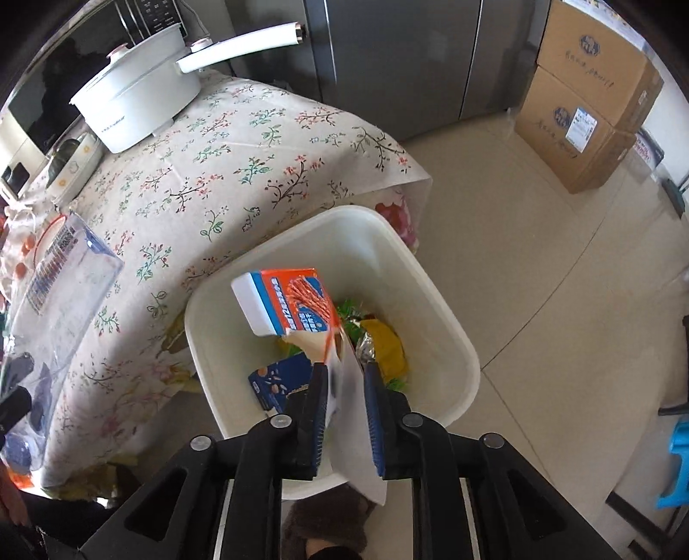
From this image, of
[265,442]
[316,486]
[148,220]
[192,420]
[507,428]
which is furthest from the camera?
[192,420]

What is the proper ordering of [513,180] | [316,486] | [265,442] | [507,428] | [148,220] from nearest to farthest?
1. [265,442]
2. [316,486]
3. [148,220]
4. [507,428]
5. [513,180]

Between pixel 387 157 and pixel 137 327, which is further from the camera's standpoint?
pixel 387 157

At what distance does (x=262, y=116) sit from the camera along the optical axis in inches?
10.19

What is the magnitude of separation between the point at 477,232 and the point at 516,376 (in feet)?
1.055

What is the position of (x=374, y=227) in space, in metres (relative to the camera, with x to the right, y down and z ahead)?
(0.028, -0.074, 0.251)

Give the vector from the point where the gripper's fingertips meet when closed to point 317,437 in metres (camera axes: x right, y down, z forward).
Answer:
(-0.010, 0.005, -0.056)

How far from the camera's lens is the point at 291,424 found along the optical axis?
7.5cm

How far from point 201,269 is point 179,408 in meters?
0.419

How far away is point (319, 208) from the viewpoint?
10.23 inches

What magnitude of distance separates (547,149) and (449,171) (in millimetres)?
418

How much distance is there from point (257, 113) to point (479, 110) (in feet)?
2.423

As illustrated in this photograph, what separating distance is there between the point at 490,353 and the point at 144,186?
626 millimetres

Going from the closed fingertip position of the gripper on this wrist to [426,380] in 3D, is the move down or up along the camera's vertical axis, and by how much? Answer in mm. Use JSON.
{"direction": "down", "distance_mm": 54}

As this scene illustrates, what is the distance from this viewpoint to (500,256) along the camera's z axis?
509mm

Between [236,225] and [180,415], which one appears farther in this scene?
[180,415]

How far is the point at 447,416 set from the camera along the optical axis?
0.187 meters

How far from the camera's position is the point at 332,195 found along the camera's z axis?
0.258 m

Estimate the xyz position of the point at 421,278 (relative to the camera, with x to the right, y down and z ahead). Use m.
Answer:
(0.066, -0.022, 0.225)

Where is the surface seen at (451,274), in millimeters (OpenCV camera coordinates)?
(214, -59, 504)

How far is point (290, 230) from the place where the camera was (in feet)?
0.814

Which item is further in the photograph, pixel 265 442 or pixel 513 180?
pixel 513 180

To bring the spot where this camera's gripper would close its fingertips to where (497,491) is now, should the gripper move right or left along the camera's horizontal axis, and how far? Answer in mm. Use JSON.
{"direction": "right", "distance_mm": 36}

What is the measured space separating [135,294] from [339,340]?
198 mm

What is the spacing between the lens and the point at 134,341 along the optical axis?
7.39 inches

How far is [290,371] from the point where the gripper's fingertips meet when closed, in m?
0.197

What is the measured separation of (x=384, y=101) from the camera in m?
0.436
